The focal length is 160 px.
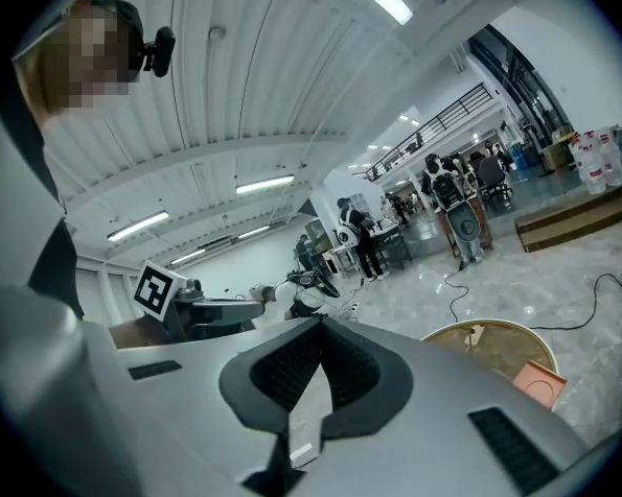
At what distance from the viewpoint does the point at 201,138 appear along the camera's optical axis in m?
1.531

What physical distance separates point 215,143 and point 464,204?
10.362ft

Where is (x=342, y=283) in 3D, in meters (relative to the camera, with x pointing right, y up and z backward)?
(0.725, -0.822, -3.600)

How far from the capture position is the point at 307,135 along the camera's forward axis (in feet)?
7.846

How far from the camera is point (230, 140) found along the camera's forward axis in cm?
181.4

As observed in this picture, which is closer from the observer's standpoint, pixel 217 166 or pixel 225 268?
pixel 217 166

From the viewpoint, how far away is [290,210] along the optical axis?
4.980 m

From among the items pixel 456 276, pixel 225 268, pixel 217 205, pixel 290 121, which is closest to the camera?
pixel 456 276

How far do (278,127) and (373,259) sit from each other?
2680 mm

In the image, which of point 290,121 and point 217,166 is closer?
point 290,121

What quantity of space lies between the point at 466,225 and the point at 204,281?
6.073 meters

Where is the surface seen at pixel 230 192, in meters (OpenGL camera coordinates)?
(-1.784, 1.211, -3.179)

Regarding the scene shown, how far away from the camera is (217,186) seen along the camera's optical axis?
273.1cm

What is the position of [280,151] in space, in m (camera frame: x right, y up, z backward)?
(-0.576, 1.765, -2.597)

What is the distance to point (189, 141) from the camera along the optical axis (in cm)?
147.2

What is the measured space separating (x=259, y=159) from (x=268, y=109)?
105.1cm

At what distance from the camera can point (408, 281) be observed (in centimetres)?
208.2

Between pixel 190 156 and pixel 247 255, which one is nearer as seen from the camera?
pixel 190 156

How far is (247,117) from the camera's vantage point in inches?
62.26

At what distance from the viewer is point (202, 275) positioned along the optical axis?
14.525 feet

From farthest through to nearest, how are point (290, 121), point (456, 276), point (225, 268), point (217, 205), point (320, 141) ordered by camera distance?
point (225, 268), point (217, 205), point (320, 141), point (290, 121), point (456, 276)

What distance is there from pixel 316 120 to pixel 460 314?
3.161 m

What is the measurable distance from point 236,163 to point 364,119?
244.7 cm
